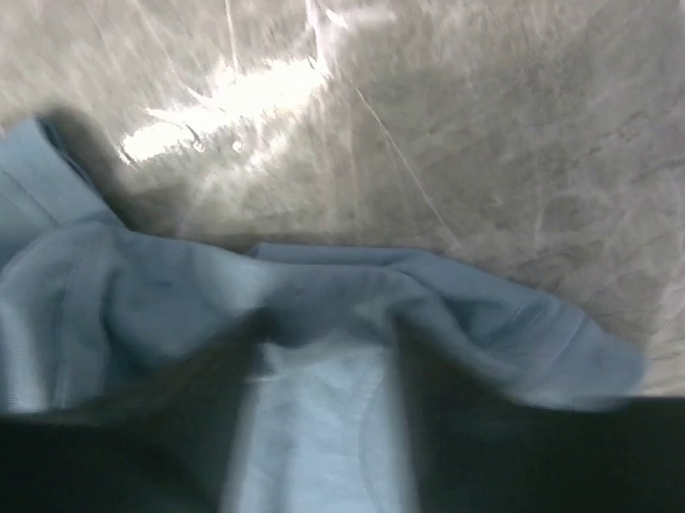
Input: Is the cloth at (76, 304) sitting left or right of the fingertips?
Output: left
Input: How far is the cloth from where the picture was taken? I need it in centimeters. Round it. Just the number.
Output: 14
